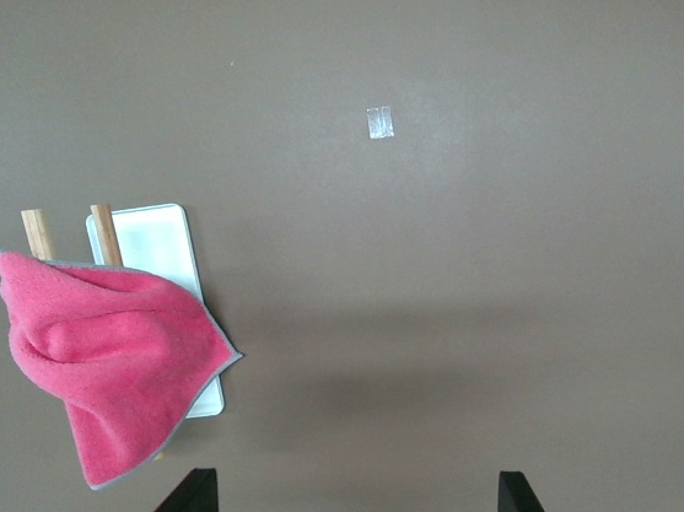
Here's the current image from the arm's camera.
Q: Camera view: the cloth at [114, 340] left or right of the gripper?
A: Left, I think.
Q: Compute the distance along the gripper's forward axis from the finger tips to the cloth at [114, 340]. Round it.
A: Estimated 26 cm.
